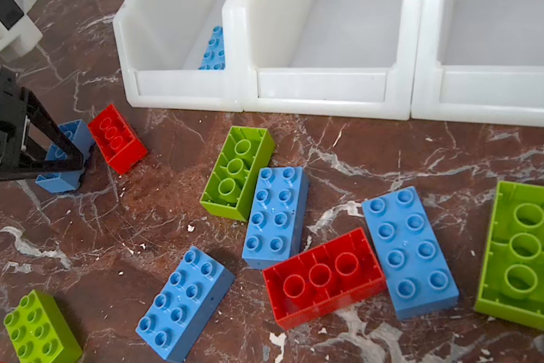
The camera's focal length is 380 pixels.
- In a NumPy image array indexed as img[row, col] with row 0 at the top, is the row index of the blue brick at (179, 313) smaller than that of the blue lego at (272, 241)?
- no
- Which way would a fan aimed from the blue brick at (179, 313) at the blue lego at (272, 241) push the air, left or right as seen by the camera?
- right
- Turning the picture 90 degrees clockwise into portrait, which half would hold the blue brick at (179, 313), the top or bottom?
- top
